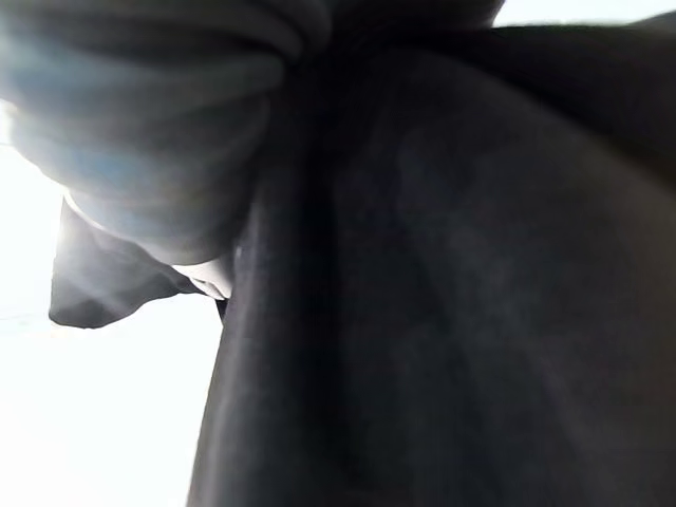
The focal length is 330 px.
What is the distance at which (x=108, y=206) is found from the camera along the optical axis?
0.216 feet

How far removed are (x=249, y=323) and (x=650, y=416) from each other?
55mm

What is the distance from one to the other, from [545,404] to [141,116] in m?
0.071

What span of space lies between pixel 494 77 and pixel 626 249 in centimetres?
4.2

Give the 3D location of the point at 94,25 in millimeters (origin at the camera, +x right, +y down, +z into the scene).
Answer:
(-28, -31, 41)

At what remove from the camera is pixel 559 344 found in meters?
0.045

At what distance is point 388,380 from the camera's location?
5.2cm

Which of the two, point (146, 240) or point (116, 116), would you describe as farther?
point (146, 240)

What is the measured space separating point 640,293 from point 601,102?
0.032m

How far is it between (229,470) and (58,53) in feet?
0.203

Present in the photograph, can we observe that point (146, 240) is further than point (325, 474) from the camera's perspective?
Yes

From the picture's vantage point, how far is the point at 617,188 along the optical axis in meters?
0.048

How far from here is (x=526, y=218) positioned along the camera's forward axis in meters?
0.053

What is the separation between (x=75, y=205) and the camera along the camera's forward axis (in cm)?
7.1

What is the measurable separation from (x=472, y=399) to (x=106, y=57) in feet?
0.226

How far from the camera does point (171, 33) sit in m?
0.045

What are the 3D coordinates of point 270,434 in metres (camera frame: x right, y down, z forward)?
(-0.007, 0.024, 0.049)

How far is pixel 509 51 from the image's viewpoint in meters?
0.065

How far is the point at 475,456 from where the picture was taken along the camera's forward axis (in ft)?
0.145

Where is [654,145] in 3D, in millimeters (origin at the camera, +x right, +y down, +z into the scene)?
(48, -18, 47)
